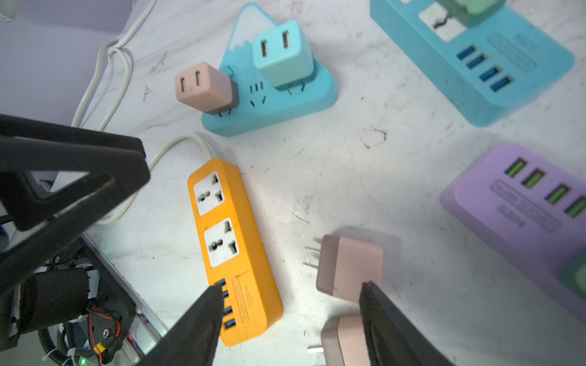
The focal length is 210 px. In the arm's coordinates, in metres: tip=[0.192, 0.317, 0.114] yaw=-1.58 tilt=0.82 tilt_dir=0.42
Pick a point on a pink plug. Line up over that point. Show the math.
Pink plug: pixel (349, 266)
Spot straight below the gripper: (325, 271)
Error right in the image ≈ 0.018 m
Error up in the image ≈ 0.004 m
Image right, in the arm's axes = (cos(yaw), sin(yaw)) = (cos(-1.58), sin(-1.58)) = (-0.009, -1.000)
Image up, in the arm's axes = (-sin(yaw), cos(yaw)) = (1.000, -0.009)
Move = error right × image right + error up × image up = 0.018 × (-0.009, -1.000) + 0.004 × (1.000, -0.009) = (0.004, -0.018) m
Goal = tip + move = (0.192, 0.317) + (0.004, -0.018) = (0.196, 0.299) m
Distance to move = √(0.004² + (-0.018)²) = 0.018 m
Already lined up (within 0.02 m)? 0.018 < 0.02, so yes
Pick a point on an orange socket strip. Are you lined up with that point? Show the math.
Orange socket strip: pixel (228, 241)
Spot straight below the gripper: (325, 271)
Error right in the image ≈ -0.089 m
Error up in the image ≈ 0.020 m
Image right, in the arm's axes = (cos(yaw), sin(yaw)) = (cos(-1.58), sin(-1.58)) = (-0.009, -1.000)
Image up, in the arm's axes = (-sin(yaw), cos(yaw)) = (1.000, -0.009)
Move = error right × image right + error up × image up = -0.089 × (-0.009, -1.000) + 0.020 × (1.000, -0.009) = (0.021, 0.089) m
Goal = tip + move = (0.192, 0.317) + (0.021, 0.089) = (0.213, 0.406) m
Distance to move = √(0.021² + 0.089²) = 0.091 m
Lined up (within 0.02 m)? 0.091 ≥ 0.02, so no
